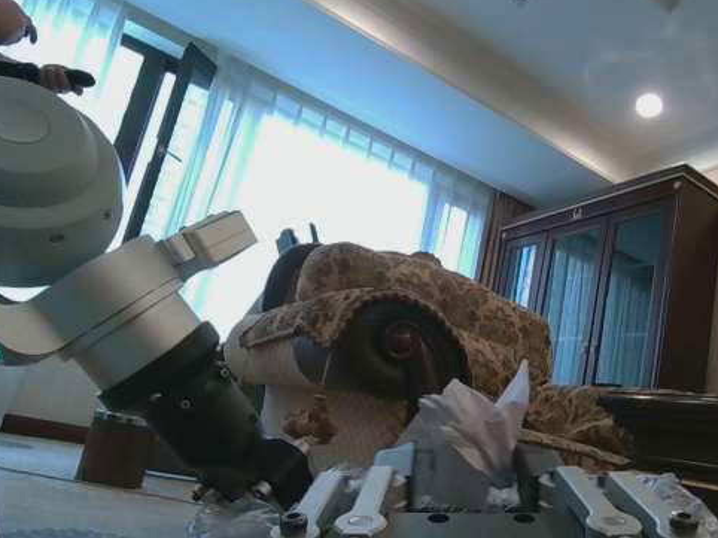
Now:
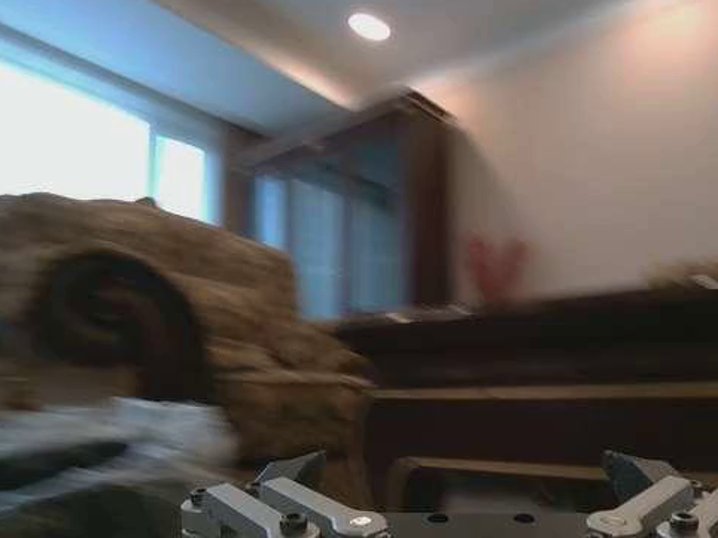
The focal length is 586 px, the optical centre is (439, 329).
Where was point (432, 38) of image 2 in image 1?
[714, 114]
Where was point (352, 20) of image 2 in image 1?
[634, 99]
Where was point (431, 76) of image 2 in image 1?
[704, 151]
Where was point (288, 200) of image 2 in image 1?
[545, 268]
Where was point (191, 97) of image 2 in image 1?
[470, 169]
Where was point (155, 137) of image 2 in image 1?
[435, 202]
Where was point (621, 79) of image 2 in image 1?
out of view
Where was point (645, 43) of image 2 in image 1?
out of view
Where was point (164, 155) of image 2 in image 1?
[440, 218]
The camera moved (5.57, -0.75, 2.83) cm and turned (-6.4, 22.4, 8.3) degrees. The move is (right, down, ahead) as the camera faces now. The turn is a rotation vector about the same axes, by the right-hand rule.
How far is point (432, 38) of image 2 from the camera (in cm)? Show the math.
Match in image 1: (714, 114)
Lens distortion: small
With the camera's turn undone = (714, 114) rotated by (6.4, -22.4, -8.3) degrees = (438, 38)
Parallax in x = 438 - 432 = 6 px, too small to triangulate
Estimated depth ≈ 346.6 cm
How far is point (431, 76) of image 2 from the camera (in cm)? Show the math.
Match in image 1: (704, 151)
Lens distortion: small
With the camera's turn undone = (704, 151) rotated by (6.4, -22.4, -8.3) degrees = (434, 75)
Parallax in x = 434 - 431 = 3 px, too small to triangulate
Estimated depth ≈ 369.2 cm
